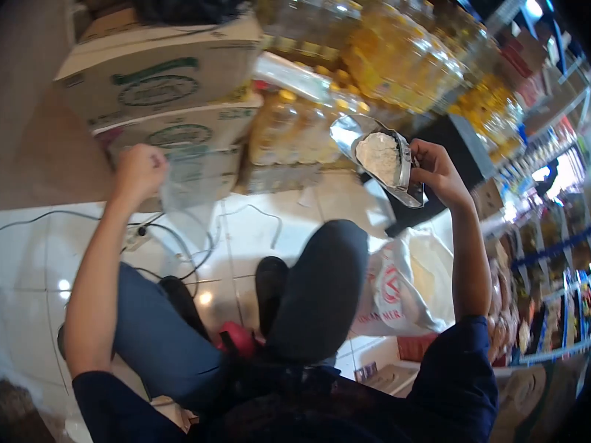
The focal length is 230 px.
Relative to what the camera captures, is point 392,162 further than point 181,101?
No

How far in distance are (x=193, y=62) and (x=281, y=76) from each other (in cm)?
19.2

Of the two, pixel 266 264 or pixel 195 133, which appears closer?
pixel 195 133

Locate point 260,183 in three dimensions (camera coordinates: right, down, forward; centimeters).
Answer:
(-12.8, -13.7, 80.9)

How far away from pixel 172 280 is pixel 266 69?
671 millimetres

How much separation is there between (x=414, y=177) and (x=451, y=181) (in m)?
0.06

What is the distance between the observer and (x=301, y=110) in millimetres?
469

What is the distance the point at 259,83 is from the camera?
1.393ft

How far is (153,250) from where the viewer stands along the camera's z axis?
645 millimetres

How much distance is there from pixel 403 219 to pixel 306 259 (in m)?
0.76

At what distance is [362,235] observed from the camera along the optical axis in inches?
16.75

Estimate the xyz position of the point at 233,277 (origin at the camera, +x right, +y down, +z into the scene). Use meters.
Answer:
(-0.207, 0.191, 0.735)

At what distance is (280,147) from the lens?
23.12 inches

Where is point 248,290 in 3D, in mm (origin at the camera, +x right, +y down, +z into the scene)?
(-161, 237, 745)

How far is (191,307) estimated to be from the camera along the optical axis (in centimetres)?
64.7

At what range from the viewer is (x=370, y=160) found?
309 millimetres

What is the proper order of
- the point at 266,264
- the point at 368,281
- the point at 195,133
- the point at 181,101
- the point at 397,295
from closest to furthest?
the point at 181,101
the point at 195,133
the point at 397,295
the point at 368,281
the point at 266,264

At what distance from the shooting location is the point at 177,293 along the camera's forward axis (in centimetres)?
64.4

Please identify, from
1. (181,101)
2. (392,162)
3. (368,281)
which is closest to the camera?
(392,162)

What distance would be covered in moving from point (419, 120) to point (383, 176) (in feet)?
2.36

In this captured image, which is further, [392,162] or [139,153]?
[392,162]

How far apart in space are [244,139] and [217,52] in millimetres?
289

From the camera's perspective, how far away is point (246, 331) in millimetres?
581
